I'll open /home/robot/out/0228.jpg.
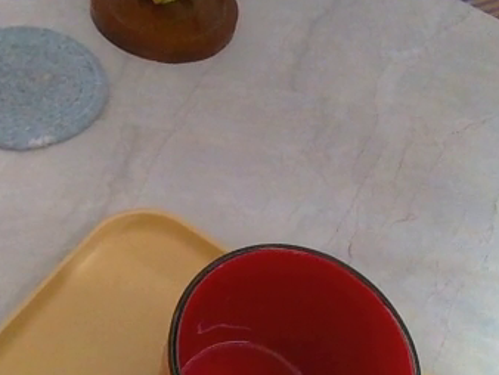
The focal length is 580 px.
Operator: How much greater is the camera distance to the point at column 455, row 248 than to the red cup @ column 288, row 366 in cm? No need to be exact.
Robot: 9
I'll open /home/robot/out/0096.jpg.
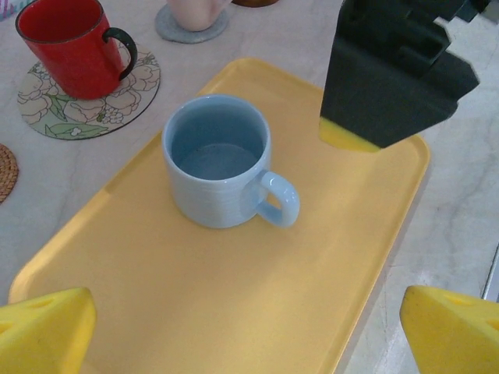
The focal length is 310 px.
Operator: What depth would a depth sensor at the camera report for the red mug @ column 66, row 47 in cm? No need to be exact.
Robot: 31
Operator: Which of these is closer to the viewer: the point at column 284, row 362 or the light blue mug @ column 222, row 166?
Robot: point at column 284, row 362
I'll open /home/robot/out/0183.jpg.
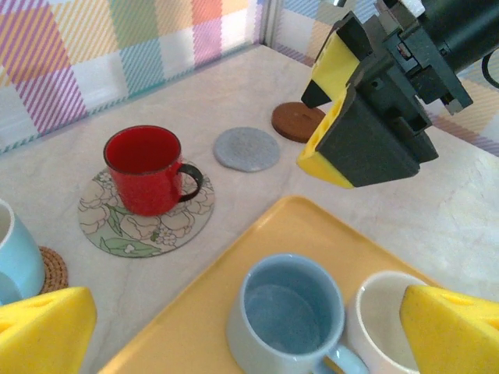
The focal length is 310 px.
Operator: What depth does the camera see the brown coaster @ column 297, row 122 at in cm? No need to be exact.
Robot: 56
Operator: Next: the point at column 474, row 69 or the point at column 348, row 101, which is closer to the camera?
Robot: point at column 348, row 101
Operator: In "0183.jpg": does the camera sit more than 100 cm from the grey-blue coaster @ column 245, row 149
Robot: nope
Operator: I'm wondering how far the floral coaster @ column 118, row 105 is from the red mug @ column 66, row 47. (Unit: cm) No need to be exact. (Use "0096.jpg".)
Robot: 8
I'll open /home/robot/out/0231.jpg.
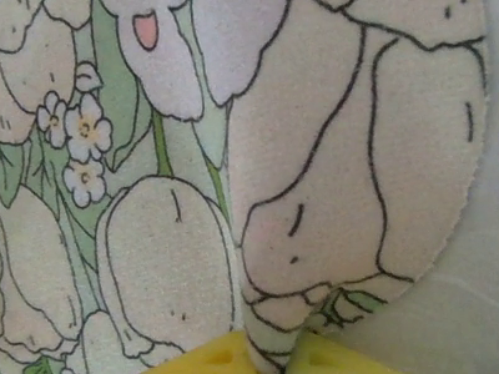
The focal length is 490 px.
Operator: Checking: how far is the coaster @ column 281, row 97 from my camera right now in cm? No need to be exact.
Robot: 7
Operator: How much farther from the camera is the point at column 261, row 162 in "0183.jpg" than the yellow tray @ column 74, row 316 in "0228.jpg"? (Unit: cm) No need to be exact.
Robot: 21
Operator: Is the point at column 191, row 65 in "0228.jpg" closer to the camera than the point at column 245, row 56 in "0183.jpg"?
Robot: yep
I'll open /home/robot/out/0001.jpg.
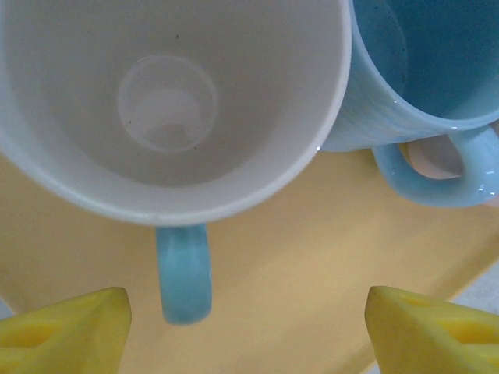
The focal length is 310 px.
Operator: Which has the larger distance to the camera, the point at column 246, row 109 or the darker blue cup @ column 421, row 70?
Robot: darker blue cup @ column 421, row 70
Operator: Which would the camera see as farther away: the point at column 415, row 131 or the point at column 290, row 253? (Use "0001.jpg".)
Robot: point at column 290, row 253
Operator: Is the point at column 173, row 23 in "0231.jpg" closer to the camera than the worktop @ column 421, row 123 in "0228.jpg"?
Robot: yep
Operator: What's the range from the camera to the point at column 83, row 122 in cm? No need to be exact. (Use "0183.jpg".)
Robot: 52
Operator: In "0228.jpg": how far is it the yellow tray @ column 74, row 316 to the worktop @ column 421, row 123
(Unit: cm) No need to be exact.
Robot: 28
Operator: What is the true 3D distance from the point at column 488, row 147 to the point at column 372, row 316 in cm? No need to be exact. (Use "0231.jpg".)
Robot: 3
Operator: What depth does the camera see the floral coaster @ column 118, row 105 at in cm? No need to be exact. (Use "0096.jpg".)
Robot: 38
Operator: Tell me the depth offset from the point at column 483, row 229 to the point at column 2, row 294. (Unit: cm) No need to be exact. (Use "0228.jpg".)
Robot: -11
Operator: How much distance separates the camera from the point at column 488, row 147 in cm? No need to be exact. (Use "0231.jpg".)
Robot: 7
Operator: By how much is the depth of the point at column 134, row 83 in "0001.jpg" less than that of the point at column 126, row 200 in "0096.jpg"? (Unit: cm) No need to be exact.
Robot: 17
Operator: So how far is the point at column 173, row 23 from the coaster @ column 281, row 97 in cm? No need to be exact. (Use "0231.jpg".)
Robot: 3
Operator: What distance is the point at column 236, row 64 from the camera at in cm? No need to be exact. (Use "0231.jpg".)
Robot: 8
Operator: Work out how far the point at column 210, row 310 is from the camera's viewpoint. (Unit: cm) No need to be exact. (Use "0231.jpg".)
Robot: 10
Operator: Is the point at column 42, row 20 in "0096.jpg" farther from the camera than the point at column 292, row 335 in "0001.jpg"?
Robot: yep
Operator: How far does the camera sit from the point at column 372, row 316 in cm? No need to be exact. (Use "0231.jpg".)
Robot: 8
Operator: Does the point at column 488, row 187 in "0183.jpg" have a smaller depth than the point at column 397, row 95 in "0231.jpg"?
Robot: nope
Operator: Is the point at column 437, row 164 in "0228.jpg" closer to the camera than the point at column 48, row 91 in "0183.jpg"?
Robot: yep
